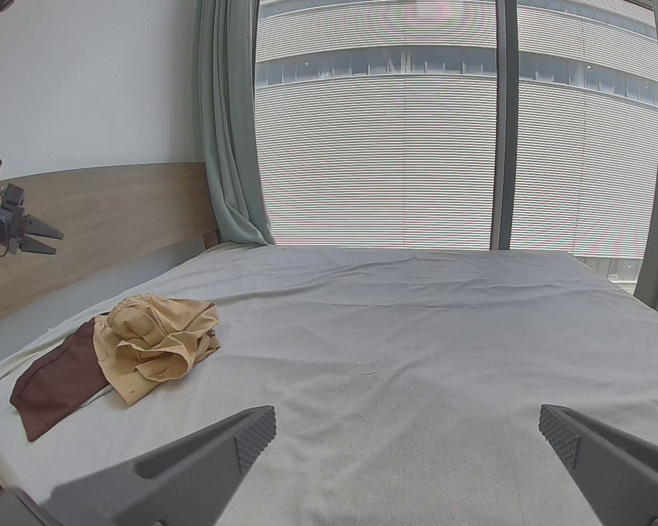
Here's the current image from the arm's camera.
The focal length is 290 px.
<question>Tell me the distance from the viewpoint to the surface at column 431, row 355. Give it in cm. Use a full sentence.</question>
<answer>From where the picture was taken, the surface at column 431, row 355 is about 54.4 centimetres away.</answer>
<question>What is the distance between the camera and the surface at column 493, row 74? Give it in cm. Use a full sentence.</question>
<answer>The photo places the surface at column 493, row 74 at a depth of 115.6 centimetres.</answer>
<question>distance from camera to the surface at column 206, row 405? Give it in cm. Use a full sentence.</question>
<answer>The z-distance from the camera to the surface at column 206, row 405 is 48.8 centimetres.</answer>
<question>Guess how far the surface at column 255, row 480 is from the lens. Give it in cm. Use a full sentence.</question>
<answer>The distance between the camera and the surface at column 255, row 480 comes out to 33.7 centimetres.</answer>
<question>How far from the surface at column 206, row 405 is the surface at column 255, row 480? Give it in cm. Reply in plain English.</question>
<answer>Straight-line distance, the surface at column 255, row 480 to the surface at column 206, row 405: 19.4 centimetres.</answer>
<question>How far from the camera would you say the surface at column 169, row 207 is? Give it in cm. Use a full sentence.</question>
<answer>The surface at column 169, row 207 appears at a camera distance of 138.0 centimetres.</answer>
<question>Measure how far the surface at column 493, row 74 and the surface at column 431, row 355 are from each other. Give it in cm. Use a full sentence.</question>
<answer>Between the surface at column 493, row 74 and the surface at column 431, row 355, the distance is 147.5 centimetres.</answer>
